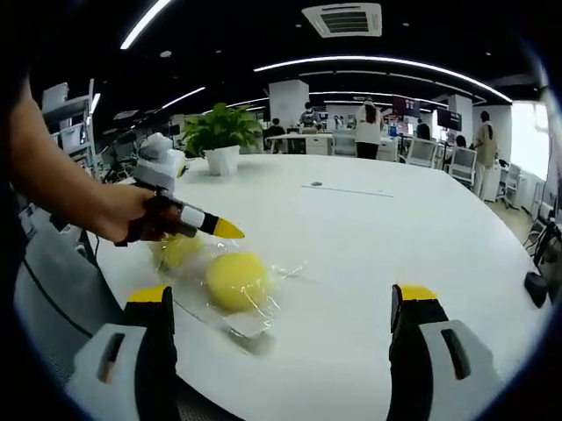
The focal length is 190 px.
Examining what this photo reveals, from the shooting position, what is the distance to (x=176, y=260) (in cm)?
27.2

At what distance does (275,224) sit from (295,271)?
14.6 cm

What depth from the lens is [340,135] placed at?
3005mm

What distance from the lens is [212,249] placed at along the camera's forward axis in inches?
12.36

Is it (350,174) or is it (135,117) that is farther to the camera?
(135,117)

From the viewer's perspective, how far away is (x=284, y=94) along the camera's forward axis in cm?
498.6

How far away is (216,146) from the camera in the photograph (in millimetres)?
743

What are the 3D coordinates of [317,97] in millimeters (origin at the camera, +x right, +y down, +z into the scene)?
(1174, -3710, 5404)

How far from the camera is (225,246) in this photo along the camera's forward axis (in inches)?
12.74

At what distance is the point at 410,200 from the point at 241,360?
1.796 ft

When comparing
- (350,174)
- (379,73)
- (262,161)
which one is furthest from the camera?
(379,73)

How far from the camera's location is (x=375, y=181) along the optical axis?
60.4 centimetres

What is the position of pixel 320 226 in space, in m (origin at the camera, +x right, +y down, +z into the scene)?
(0.076, 0.039, 0.364)

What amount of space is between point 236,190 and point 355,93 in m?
6.328

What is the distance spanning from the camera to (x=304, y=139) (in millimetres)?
3353

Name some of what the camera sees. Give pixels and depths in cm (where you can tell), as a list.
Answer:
- yellow silicone blocks (235,281): 19.7 cm
- clear plastic wrap (255,320)
- potted plant (221,140): 72.7 cm
- white table (369,254): 27.4 cm

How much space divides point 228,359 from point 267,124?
5705 millimetres

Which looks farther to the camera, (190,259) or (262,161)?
(262,161)
